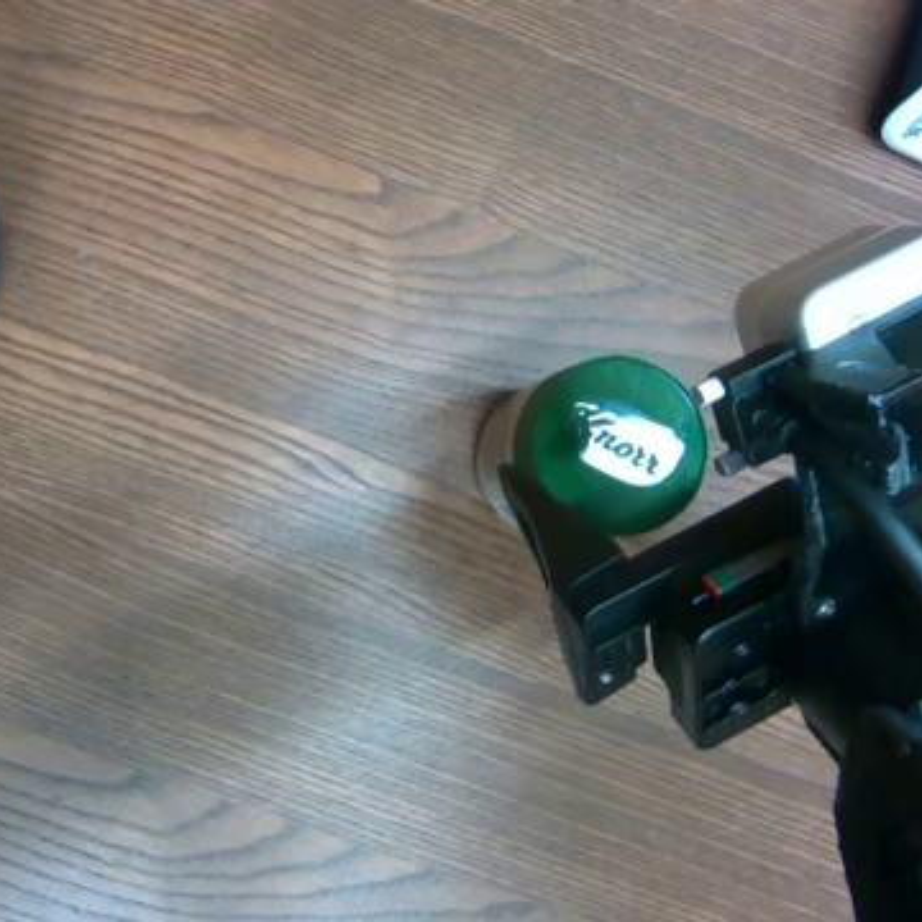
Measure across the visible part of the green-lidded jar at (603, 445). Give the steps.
Real size ≈ 9.0 cm
Opposite edges: (480, 445), (705, 445)
Apparent size = 705 − 480 = 225 px
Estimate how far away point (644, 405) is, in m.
0.294
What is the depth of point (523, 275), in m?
0.387
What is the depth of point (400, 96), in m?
0.389
